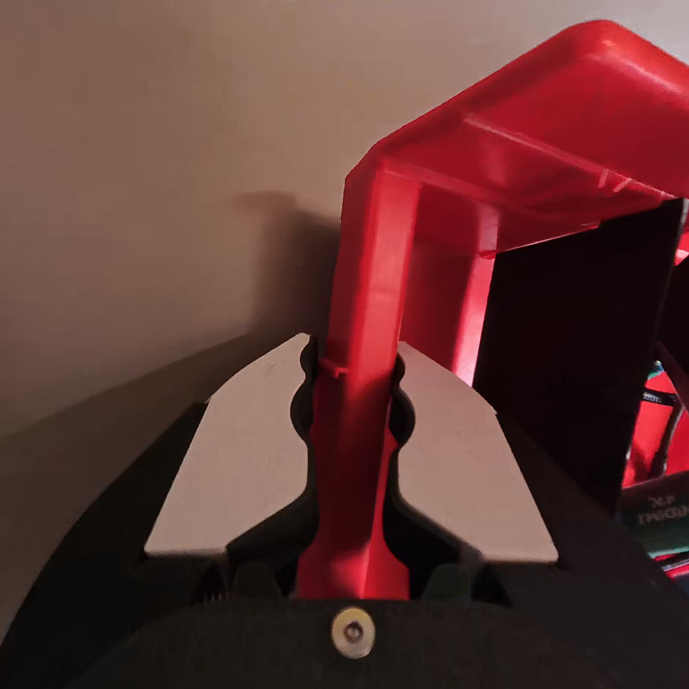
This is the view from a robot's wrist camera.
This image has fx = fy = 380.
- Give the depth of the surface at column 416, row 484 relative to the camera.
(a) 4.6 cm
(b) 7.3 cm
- b
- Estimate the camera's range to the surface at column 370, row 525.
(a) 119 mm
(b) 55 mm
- a
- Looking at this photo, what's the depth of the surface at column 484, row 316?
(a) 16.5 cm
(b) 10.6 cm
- a
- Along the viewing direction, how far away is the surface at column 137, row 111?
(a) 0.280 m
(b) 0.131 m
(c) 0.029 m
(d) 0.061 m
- b
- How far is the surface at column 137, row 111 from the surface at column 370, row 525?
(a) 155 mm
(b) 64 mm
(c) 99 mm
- a
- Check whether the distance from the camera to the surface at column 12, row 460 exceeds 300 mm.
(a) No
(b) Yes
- a
